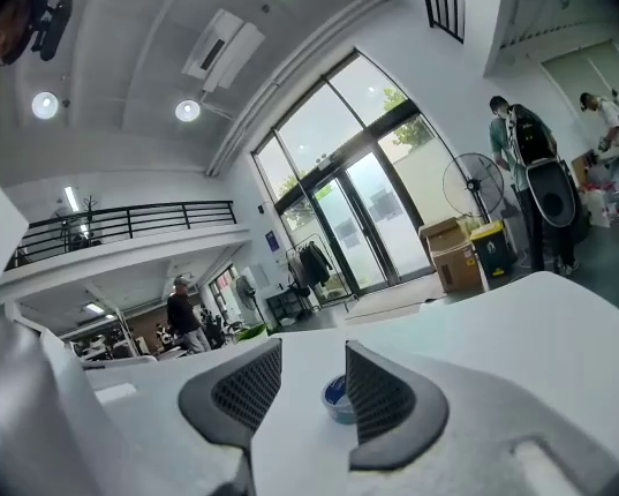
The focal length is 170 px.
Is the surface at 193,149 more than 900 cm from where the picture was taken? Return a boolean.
false
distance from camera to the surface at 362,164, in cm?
approximately 291.9 cm
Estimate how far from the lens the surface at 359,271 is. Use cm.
approximately 333.6 cm
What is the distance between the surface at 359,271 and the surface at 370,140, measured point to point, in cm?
approximately 243.8 cm
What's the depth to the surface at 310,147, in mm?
approximately 3448 mm
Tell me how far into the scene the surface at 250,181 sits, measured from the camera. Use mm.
approximately 4229 mm
